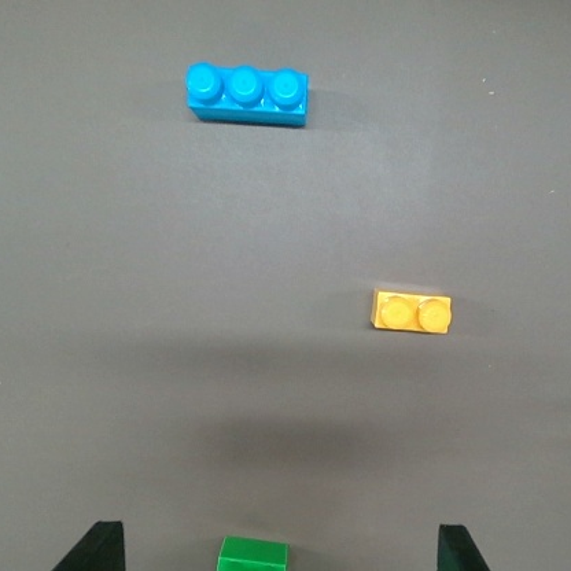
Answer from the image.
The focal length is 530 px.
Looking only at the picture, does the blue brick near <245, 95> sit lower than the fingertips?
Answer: no
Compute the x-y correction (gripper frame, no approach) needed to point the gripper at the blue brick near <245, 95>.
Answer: left 4.6 cm, up 22.6 cm
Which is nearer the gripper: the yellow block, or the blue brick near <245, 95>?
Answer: the yellow block
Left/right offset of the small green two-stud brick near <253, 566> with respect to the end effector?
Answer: left 4.9 cm
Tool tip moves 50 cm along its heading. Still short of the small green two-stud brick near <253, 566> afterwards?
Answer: no
